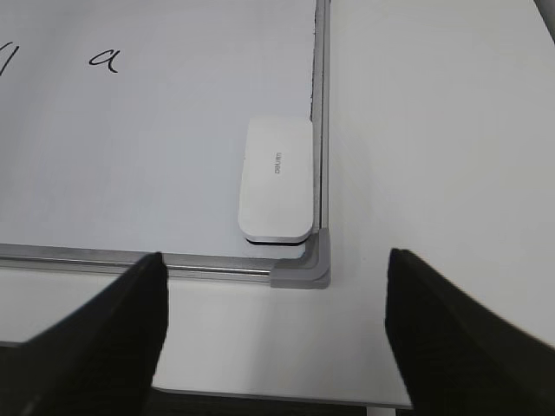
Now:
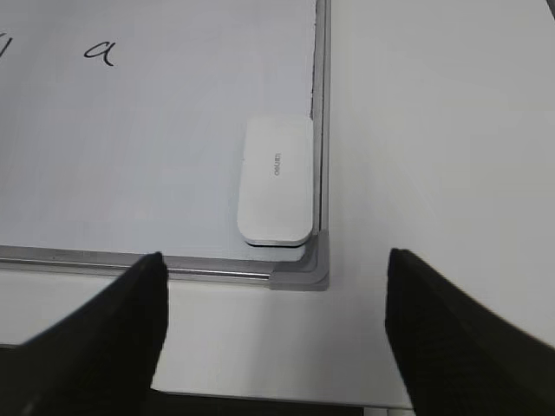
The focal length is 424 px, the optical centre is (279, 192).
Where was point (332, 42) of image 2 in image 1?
[331, 49]
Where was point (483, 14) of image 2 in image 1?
[478, 23]
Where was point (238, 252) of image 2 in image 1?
[238, 250]
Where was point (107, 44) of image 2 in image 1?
[112, 52]
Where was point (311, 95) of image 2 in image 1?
[311, 100]
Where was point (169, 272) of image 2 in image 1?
[170, 270]
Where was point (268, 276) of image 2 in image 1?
[268, 273]
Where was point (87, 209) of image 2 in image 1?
[89, 209]
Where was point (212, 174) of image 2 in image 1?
[213, 175]
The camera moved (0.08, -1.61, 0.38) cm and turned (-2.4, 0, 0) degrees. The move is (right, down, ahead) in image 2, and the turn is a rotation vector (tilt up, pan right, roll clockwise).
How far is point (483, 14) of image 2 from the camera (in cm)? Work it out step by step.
Same point in image 1: (478, 23)
Lens distortion: small
Corrected for the turn = (478, 23) rotated by (2.4, 0, 0) degrees = (482, 2)
Parallax in y = 2 - 14 = -12 px
Pixels from centre = 2 - 192 = -190 px
Depth = (focal length * move down - pixels from centre * move ahead) / parallax = (424 * (-1.61) - (-190) * 0.38) / (-12) = (-682.64 - (-72.2)) / (-12) = -610.44 / (-12) = 50.9 cm
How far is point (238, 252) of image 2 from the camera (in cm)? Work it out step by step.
Same point in image 1: (238, 250)
Lens distortion: small
Corrected for the turn = (238, 250) rotated by (2.4, 0, 0) degrees = (238, 232)
Parallax in y = 232 - 252 = -20 px
Pixels from centre = 232 - 192 = 40 px
Depth = (focal length * move down - pixels from centre * move ahead) / parallax = (424 * (-1.61) - 40 * 0.38) / (-20) = (-682.64 - 15.2) / (-20) = -697.84 / (-20) = 34.9 cm
